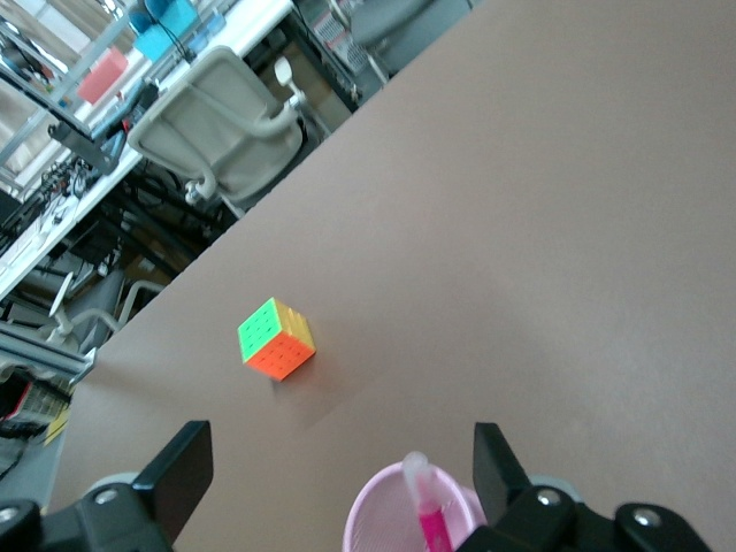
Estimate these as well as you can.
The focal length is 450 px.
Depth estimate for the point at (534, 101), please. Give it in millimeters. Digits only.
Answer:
517
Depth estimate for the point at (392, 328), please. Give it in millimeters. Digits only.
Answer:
473
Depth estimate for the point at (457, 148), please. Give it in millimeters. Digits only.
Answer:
556
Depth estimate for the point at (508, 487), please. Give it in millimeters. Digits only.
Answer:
114
